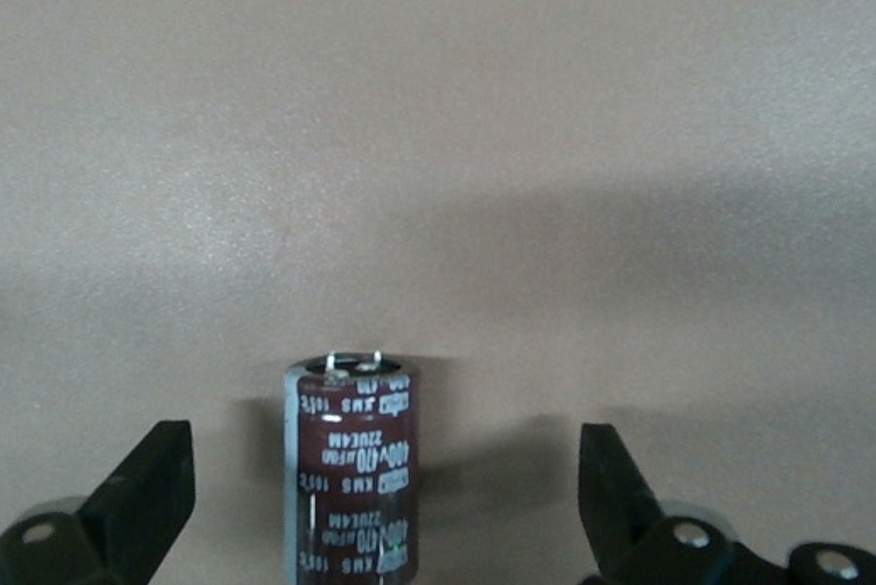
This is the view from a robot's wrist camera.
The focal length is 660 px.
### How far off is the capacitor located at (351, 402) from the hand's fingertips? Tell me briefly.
approx 3.9 centimeters

